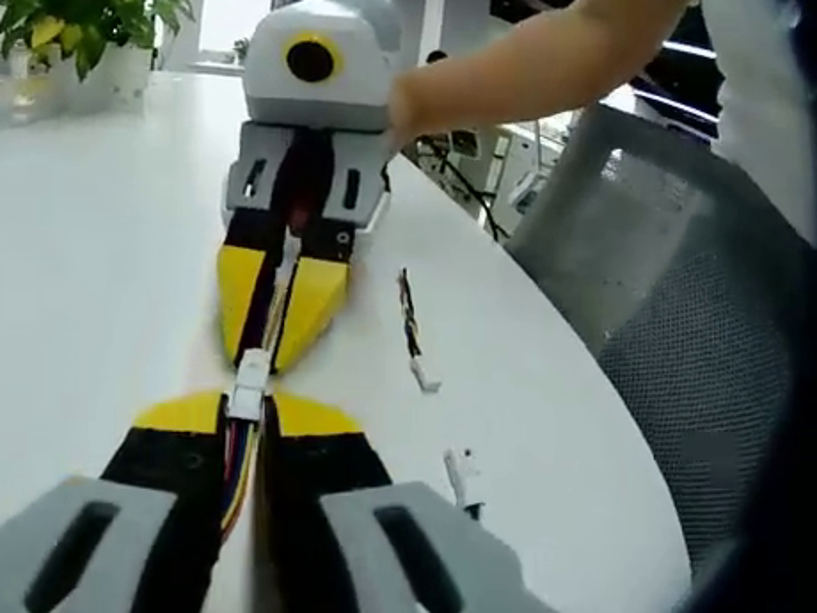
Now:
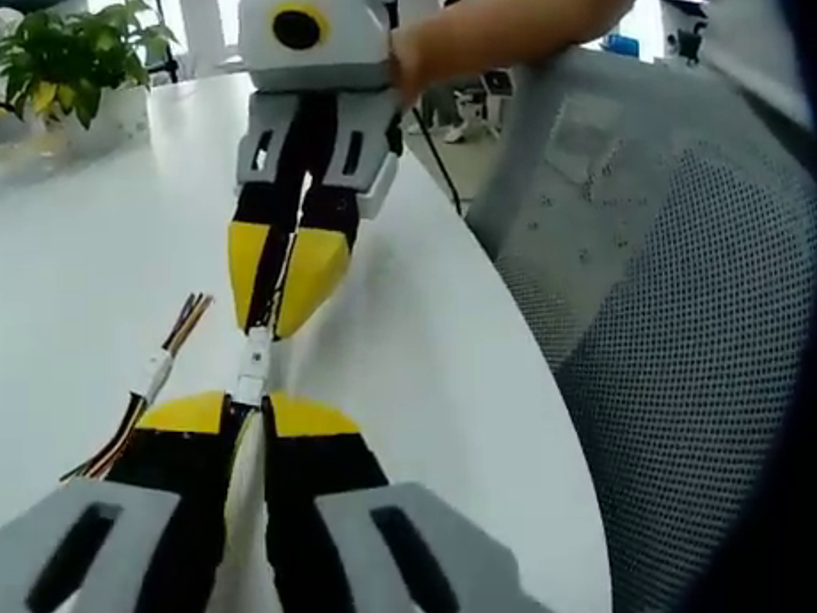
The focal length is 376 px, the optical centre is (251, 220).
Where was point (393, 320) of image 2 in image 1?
[490, 331]
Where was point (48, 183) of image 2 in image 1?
[25, 130]
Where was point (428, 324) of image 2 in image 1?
[520, 337]
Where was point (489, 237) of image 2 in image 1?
[531, 267]
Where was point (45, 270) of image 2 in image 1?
[30, 219]
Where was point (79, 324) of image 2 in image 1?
[95, 297]
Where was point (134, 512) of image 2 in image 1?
on the gripper
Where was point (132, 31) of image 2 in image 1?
out of view
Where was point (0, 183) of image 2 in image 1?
out of view
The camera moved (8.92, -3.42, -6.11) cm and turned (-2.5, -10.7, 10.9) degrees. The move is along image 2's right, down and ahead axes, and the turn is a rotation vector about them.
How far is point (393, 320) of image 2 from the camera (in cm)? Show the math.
In image 1: (490, 331)
Lens distortion: too large to triangulate
Estimated depth ≈ 20.9 cm
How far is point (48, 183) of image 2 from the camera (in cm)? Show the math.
In image 1: (25, 130)
Lens distortion: too large to triangulate
Estimated depth ≈ 58.5 cm
